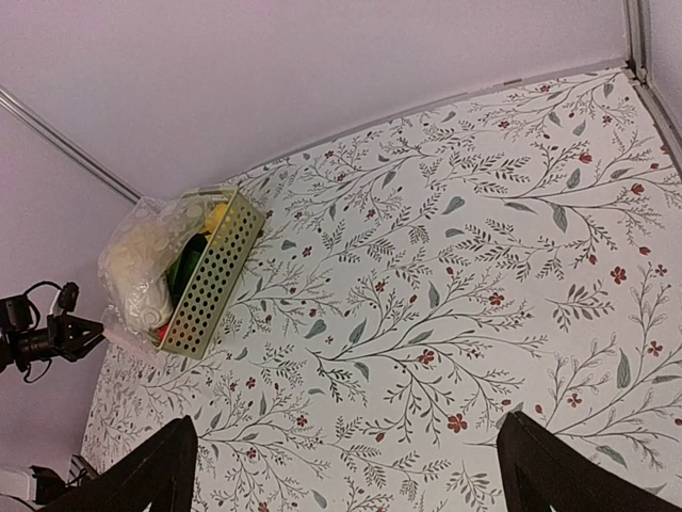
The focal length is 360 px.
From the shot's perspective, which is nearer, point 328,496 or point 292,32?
point 328,496

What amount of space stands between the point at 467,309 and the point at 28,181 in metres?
1.00

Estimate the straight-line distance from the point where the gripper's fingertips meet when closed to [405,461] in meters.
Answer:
0.26

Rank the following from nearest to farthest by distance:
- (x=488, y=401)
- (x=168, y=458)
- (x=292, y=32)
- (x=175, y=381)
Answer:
(x=168, y=458)
(x=488, y=401)
(x=292, y=32)
(x=175, y=381)

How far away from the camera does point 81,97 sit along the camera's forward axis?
619 mm

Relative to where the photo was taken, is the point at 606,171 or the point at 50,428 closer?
the point at 606,171

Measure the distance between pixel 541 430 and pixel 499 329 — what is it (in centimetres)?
26.7

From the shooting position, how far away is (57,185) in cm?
73.9

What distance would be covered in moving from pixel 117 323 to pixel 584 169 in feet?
2.43

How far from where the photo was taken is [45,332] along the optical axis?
0.49m

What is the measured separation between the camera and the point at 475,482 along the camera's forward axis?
0.858ft

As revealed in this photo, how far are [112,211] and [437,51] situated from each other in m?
0.91

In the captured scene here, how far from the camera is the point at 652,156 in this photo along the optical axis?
29.6 centimetres

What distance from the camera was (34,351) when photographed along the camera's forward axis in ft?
1.55

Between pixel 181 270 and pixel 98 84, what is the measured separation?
465 millimetres

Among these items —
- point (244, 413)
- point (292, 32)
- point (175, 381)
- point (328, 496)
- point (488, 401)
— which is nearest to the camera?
point (488, 401)

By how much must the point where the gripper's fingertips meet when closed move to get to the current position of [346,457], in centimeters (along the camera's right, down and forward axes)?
(0.3, 15.8, 24.4)

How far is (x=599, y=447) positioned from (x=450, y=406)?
0.15 meters

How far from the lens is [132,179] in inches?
34.39

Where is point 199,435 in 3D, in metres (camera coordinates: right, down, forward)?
(-0.209, 0.265, 0.460)

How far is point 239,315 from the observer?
0.54m

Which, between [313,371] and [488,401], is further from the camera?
[313,371]

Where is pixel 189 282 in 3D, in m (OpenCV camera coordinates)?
(-0.227, 0.041, 0.505)

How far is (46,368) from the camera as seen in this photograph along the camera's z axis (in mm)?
636

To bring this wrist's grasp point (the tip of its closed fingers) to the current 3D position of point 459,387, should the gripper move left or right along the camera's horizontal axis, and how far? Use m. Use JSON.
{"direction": "right", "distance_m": 0.109}

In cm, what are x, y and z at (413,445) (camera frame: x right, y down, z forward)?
(6.8, 18.2, 31.0)

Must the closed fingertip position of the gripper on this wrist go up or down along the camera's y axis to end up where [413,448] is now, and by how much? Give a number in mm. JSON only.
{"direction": "down", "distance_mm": 132}
